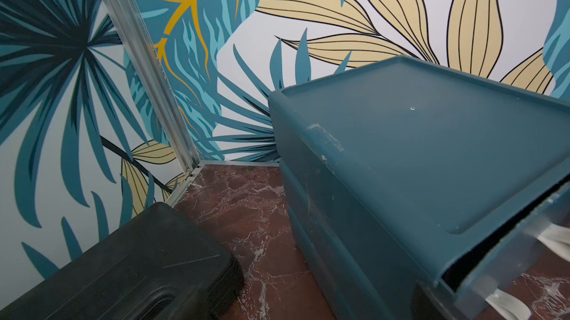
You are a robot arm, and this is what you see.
<question>Is the black case near <122, 313> leftwards compared to the claw?</question>
<answer>Yes</answer>
<question>gripper cam: up or down to line up with the black case near <122, 313>?</question>
<answer>down</answer>
